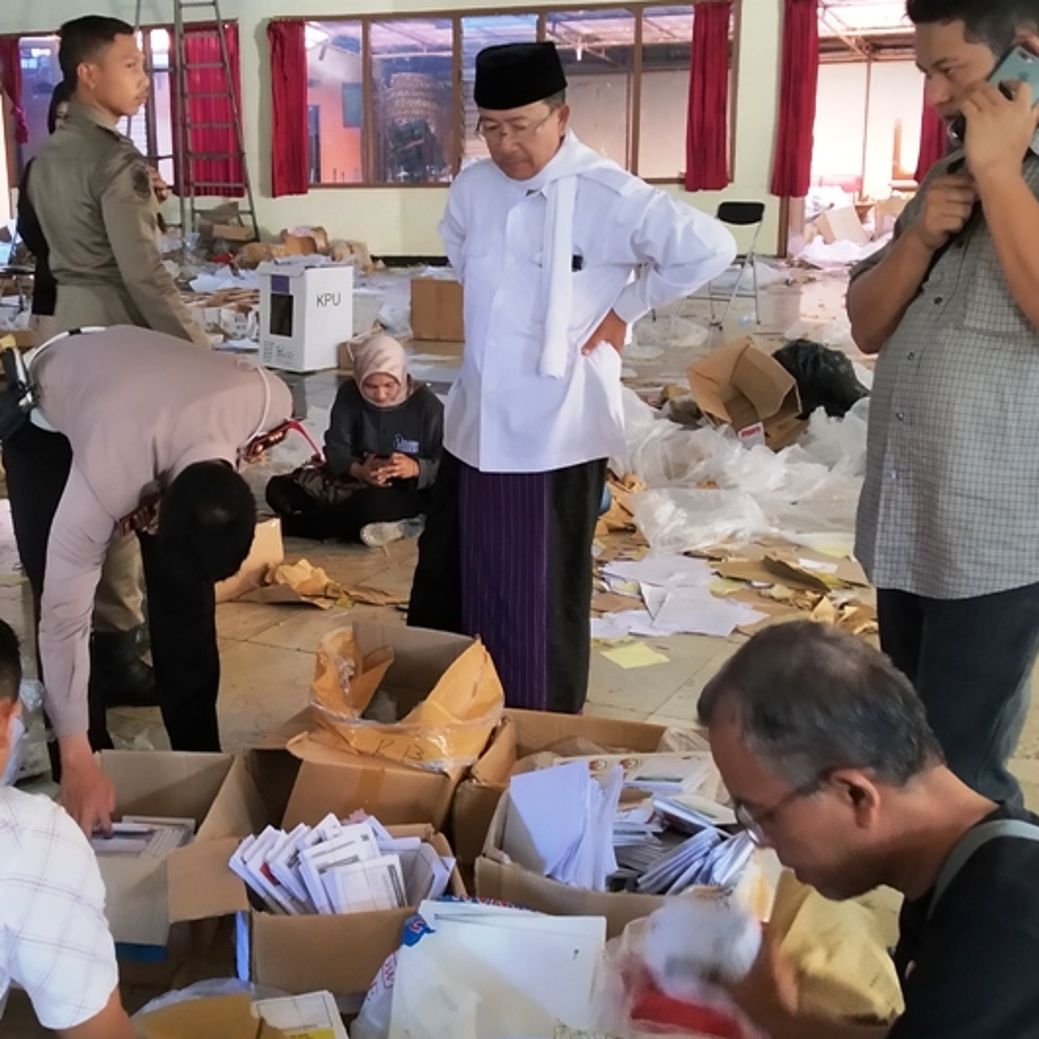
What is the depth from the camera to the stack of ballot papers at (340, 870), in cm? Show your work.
Edge pixels: (228, 863), (452, 863)
Real size across the view ≈ 34.4 cm
Apparent size = 452 - 228 = 224 px
Focal length ≈ 1380 px
Depth = focal length · real size / apparent size = 1380 · 34.4 / 224 = 211.9 cm
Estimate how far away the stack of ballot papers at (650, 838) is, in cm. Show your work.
Edge pixels: (504, 826), (755, 840)
Real size across the view ≈ 39.6 cm
Apparent size = √((755 - 504)² + (840 - 826)²) = 251 px
Depth = focal length · real size / apparent size = 1380 · 39.6 / 251 = 217.7 cm
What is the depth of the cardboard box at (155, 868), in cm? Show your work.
Edge pixels: (161, 751), (161, 947)
Real size across the view ≈ 33.5 cm
Apparent size = 947 - 751 = 196 px
Depth = focal length · real size / apparent size = 1380 · 33.5 / 196 = 235.9 cm
